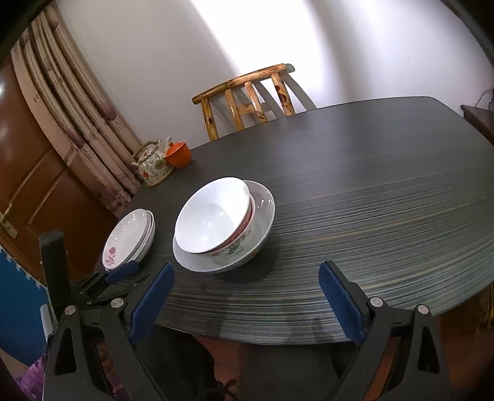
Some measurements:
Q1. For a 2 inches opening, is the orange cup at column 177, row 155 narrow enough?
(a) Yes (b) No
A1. b

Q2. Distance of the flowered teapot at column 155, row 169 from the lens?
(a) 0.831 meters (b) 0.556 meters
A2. b

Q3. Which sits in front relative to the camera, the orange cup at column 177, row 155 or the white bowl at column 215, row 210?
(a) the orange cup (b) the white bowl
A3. b

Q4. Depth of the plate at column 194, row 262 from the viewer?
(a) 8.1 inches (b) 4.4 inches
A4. a

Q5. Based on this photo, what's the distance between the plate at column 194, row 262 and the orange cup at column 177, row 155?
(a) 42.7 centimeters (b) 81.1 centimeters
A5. a

